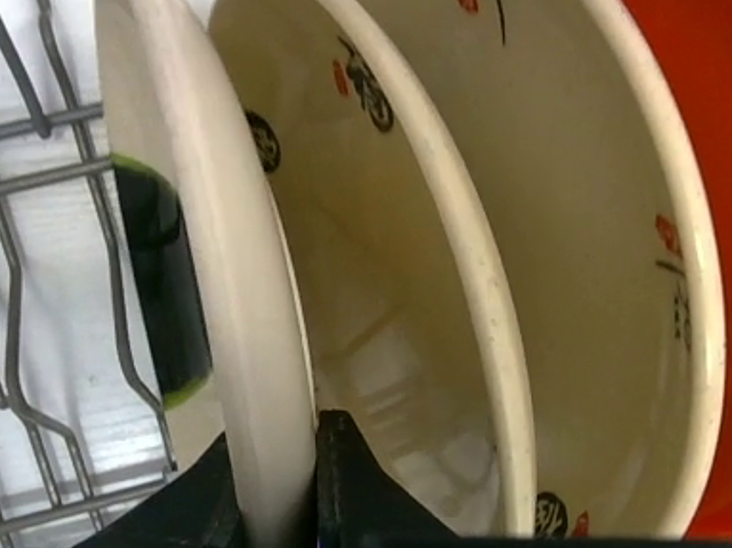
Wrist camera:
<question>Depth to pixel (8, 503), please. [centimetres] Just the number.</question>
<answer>22.2</answer>
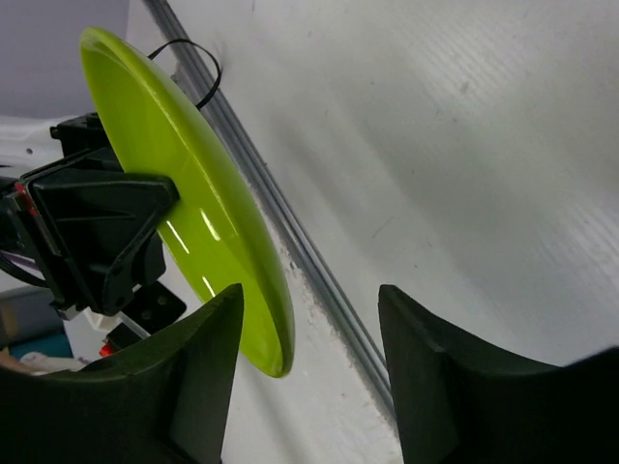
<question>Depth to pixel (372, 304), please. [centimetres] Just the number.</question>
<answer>34.3</answer>
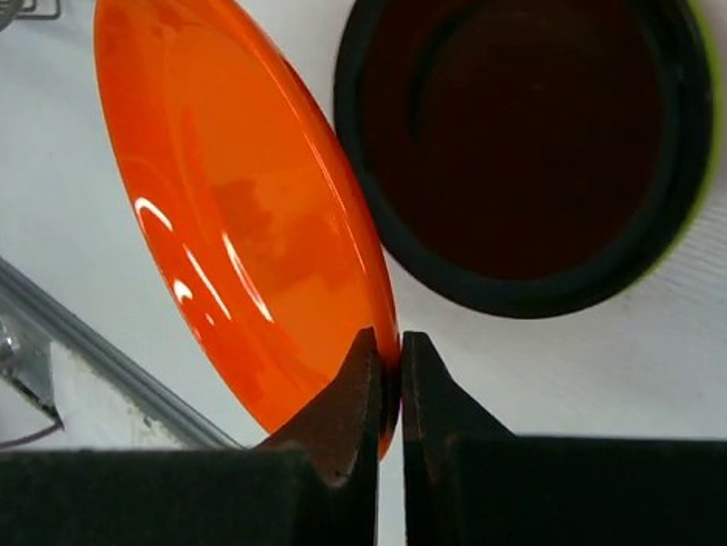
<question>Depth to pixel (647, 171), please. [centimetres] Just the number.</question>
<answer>19.8</answer>
